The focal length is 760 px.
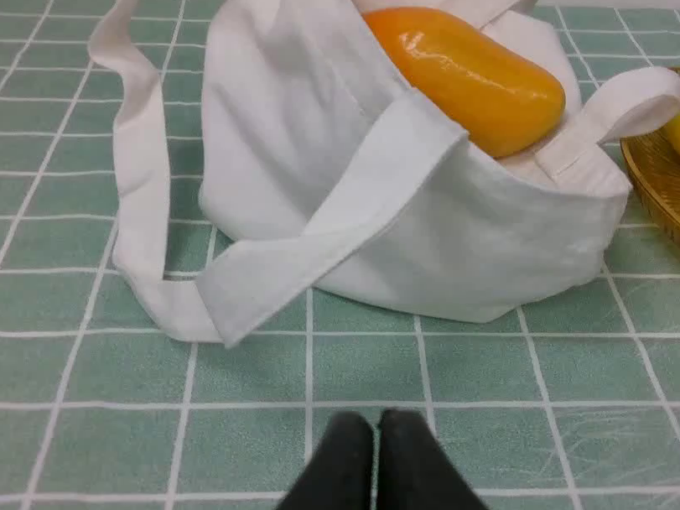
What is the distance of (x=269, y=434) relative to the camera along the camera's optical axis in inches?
11.14

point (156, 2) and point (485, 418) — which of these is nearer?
point (485, 418)

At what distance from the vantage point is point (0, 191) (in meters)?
0.390

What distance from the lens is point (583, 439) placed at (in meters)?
0.285

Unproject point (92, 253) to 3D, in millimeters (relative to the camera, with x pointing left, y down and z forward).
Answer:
(115, 0, 357)

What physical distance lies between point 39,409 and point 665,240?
0.981 feet

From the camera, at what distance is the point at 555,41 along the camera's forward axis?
1.355ft

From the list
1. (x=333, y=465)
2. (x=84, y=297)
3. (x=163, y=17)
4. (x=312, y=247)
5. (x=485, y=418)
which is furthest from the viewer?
(x=163, y=17)

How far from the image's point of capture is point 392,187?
0.739 ft

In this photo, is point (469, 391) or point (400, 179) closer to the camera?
point (400, 179)

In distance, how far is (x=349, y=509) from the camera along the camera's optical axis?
0.084 metres

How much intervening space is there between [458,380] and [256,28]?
0.159 meters

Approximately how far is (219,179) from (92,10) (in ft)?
0.958

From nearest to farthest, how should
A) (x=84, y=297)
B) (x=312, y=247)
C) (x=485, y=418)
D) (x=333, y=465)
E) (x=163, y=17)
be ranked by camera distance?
(x=333, y=465) → (x=312, y=247) → (x=485, y=418) → (x=84, y=297) → (x=163, y=17)

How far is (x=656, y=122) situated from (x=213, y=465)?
251mm

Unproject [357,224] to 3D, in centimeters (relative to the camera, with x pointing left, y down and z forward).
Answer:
(-0.5, -0.9, 22.0)

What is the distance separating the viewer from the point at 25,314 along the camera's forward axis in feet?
1.071

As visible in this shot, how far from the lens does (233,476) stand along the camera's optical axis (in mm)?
269

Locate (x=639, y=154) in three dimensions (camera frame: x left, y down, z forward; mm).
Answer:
(-161, -54, 405)

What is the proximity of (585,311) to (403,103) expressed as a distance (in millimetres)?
154

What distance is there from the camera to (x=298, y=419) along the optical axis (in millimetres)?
288

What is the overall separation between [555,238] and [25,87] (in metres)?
0.345

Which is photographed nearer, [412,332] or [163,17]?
[412,332]
